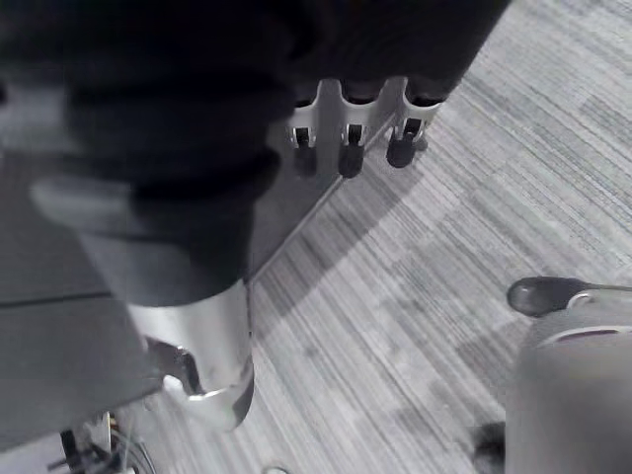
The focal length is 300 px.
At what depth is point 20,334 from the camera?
267 millimetres

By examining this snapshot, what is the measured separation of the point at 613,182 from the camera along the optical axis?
48.5cm

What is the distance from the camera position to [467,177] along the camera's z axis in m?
0.60

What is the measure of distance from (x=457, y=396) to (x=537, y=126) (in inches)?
21.11

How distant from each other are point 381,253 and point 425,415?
35.5 cm

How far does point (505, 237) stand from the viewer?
0.56m

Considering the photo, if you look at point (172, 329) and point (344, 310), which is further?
point (344, 310)

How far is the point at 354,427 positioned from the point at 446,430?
0.21 meters

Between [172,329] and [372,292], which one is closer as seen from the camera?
[172,329]

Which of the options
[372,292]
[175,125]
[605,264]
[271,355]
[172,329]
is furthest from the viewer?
[271,355]

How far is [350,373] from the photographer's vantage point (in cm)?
72.0

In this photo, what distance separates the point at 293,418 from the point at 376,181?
0.66 meters

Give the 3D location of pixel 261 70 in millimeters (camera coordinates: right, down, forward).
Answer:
(-7, -27, 45)

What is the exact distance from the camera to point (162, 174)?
0.05m

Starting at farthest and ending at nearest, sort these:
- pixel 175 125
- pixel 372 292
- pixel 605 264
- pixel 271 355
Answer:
pixel 271 355
pixel 372 292
pixel 605 264
pixel 175 125

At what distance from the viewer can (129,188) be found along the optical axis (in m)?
0.05

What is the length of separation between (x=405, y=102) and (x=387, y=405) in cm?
70.6

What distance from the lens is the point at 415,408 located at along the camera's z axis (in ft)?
2.09

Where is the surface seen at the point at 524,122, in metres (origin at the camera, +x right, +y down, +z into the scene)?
(0.404, -0.231, 0.552)

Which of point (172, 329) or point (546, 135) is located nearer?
point (172, 329)

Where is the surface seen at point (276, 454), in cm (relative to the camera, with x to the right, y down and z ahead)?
(-8.7, 58.6, 83.6)

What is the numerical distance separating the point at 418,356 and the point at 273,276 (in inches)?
16.99

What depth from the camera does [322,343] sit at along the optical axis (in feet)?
2.50
